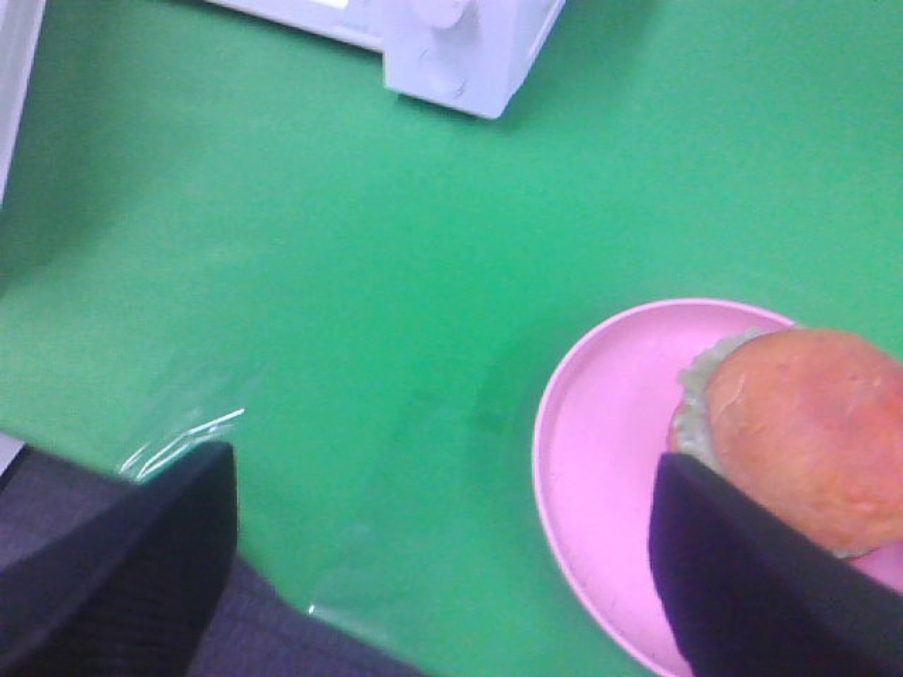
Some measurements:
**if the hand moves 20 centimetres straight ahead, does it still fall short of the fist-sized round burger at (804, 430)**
no

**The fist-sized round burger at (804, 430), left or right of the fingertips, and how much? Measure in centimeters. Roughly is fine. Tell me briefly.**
Something like 16 centimetres to the right.

